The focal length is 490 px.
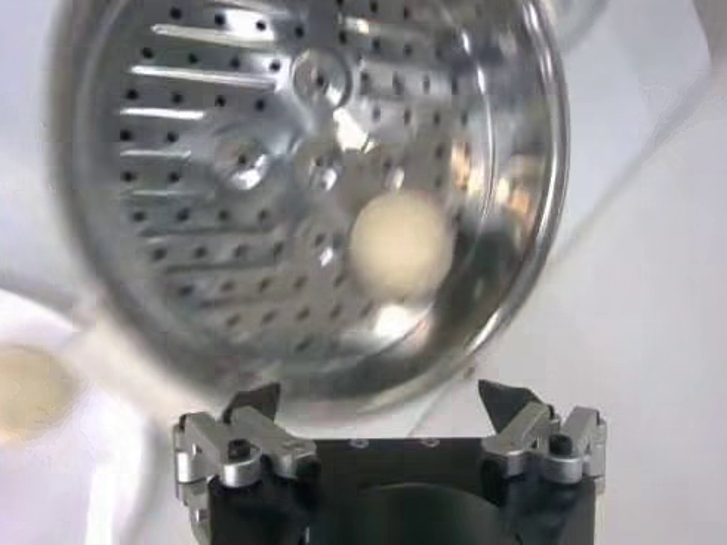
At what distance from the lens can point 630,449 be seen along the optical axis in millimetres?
519

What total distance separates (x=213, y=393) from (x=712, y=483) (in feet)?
1.725

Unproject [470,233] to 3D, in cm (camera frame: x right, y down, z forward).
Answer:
(7.9, -2.9, 36.3)

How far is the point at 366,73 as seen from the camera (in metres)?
0.327

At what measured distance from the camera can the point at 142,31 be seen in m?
0.270

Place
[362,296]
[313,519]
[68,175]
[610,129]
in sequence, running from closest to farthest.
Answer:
[313,519]
[68,175]
[362,296]
[610,129]

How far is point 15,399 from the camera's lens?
399 millimetres

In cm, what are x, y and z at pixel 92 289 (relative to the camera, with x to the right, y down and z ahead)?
(-13.8, 0.9, 24.6)

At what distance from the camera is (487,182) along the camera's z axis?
364mm

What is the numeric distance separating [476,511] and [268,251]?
0.228 m

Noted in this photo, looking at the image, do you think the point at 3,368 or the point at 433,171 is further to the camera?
the point at 3,368

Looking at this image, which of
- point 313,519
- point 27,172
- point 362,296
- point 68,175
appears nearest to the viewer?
point 313,519

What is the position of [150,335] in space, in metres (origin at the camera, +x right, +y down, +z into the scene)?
(-0.115, 0.034, 0.262)

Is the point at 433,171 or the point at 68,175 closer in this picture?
the point at 68,175

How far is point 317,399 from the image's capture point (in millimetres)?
287

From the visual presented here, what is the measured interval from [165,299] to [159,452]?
0.727 ft

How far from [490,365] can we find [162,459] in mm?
379

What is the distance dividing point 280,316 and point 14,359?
241mm

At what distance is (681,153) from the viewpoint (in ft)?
2.027

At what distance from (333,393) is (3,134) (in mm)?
327

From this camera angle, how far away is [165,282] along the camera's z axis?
299 millimetres

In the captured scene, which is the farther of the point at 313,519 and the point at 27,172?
the point at 27,172

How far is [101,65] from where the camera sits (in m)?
0.261
